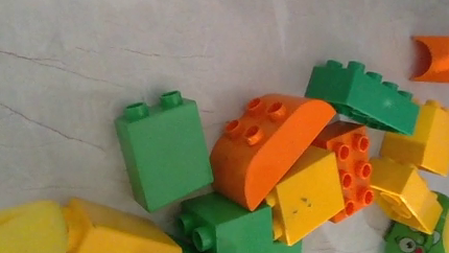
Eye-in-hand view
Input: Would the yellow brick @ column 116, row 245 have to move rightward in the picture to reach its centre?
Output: yes
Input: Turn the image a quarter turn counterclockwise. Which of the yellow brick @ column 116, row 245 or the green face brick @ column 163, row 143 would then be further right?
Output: the yellow brick
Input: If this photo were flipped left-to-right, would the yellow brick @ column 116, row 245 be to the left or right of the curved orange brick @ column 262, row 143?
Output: right
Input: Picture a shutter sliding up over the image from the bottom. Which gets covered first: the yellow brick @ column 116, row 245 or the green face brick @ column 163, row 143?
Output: the yellow brick
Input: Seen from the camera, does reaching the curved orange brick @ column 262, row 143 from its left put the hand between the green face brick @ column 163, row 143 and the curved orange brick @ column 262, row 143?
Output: yes
